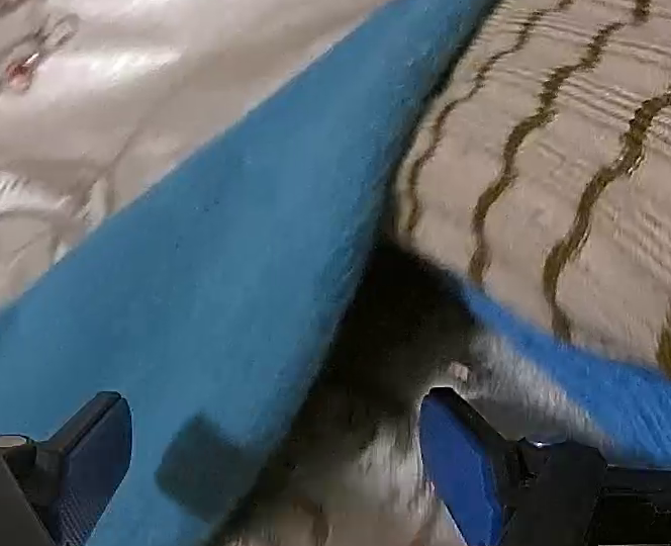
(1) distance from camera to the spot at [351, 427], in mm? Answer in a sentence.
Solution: In this image, the depth of the spot at [351, 427] is roughly 175 mm.
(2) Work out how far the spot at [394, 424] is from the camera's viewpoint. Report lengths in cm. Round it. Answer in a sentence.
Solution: From the lens, the spot at [394, 424] is about 17 cm away.
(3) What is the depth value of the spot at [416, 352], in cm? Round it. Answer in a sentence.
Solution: The spot at [416, 352] has a depth from the camera of 18 cm.
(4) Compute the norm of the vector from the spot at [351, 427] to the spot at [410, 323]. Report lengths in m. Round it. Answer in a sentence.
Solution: The actual distance between the spot at [351, 427] and the spot at [410, 323] is close to 0.03 m.
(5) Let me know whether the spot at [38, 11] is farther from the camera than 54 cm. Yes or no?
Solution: No.
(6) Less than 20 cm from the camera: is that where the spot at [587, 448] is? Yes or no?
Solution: Yes.
